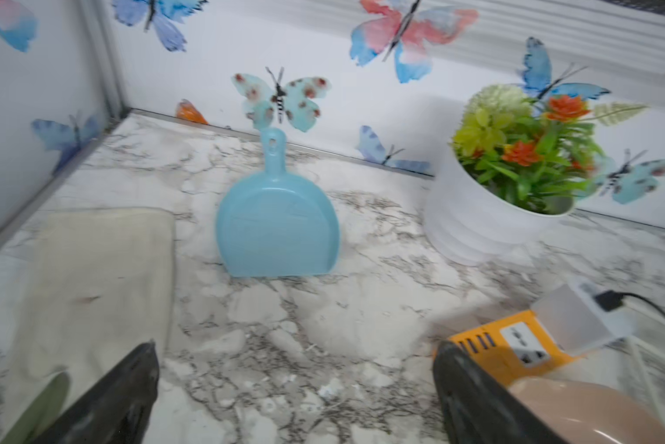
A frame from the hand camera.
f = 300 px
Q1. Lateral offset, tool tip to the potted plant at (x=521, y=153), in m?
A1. The lateral shift required before the jaws line up with the potted plant at (x=521, y=153) is 0.204 metres right.

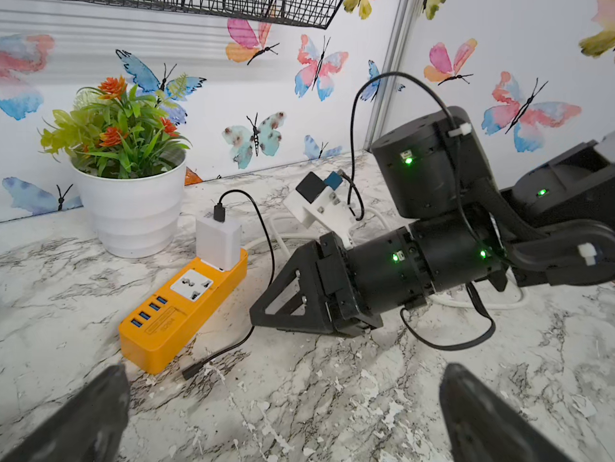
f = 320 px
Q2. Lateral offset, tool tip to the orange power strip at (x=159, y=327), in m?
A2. The lateral shift required before the jaws line up with the orange power strip at (x=159, y=327) is 0.110 metres left.

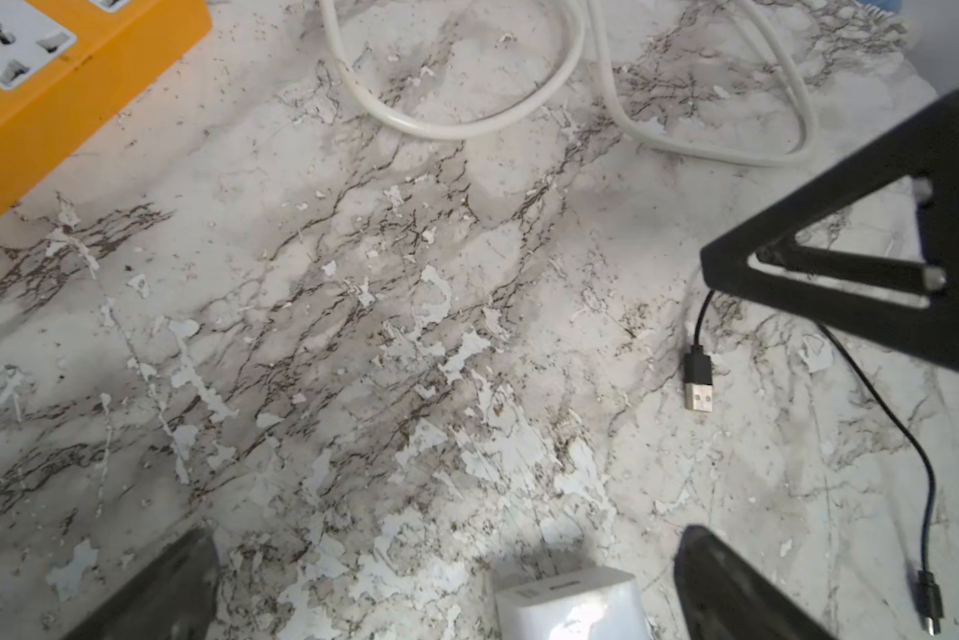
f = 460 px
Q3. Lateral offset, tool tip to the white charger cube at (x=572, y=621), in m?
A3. The lateral shift required before the jaws line up with the white charger cube at (x=572, y=621) is 0.047 metres right.

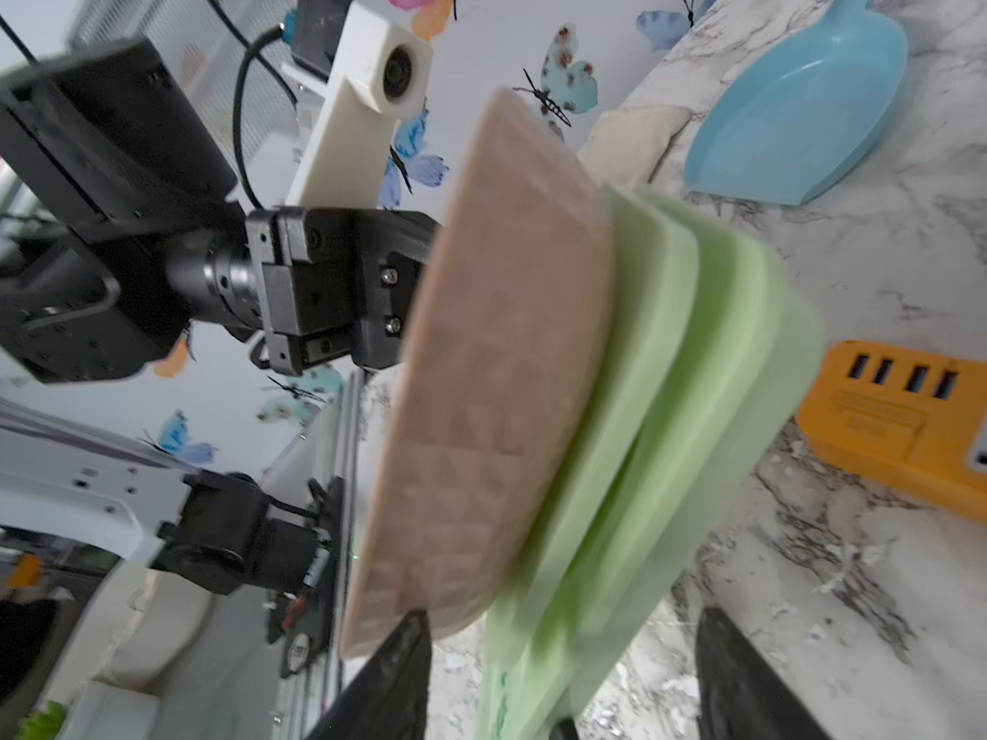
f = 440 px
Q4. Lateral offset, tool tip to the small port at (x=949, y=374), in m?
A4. The lateral shift required before the jaws line up with the small port at (x=949, y=374) is 0.158 metres right.

